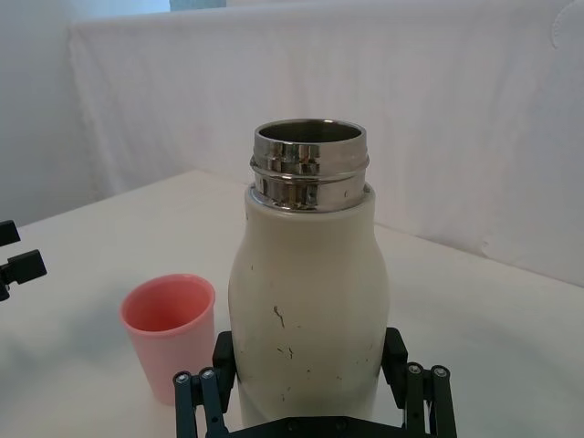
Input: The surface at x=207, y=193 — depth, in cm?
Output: 67.8 centimetres
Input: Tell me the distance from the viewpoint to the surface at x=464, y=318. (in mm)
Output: 364 millimetres
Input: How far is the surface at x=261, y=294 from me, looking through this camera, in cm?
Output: 12.6 centimetres
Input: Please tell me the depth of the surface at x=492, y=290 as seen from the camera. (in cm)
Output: 40.5 centimetres
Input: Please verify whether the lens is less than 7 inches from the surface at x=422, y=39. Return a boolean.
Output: false
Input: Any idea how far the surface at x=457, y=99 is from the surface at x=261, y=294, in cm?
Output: 38.7 centimetres
